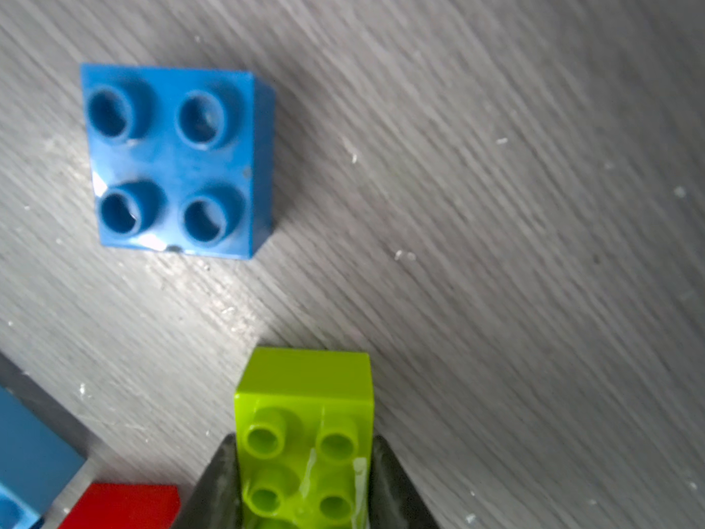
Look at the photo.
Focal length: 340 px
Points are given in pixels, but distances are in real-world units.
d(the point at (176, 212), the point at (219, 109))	2 centimetres
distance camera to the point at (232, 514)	8 centimetres
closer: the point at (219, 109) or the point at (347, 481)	the point at (219, 109)
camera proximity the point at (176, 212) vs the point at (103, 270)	the point at (176, 212)
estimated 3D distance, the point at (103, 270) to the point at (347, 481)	8 centimetres
